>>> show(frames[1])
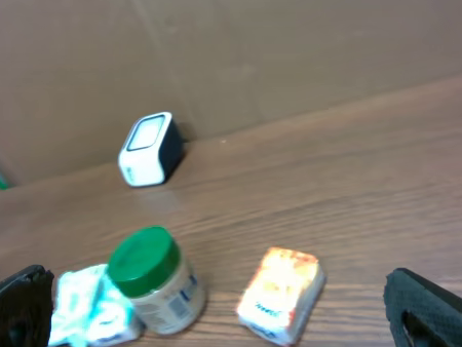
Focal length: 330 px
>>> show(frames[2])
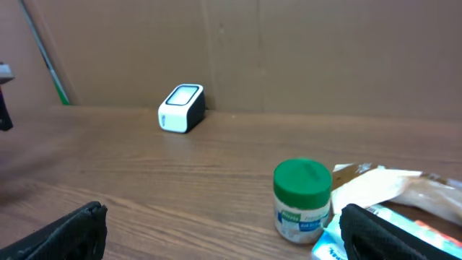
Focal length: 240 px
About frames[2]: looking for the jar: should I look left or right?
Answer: right
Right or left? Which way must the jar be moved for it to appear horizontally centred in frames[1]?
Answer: right
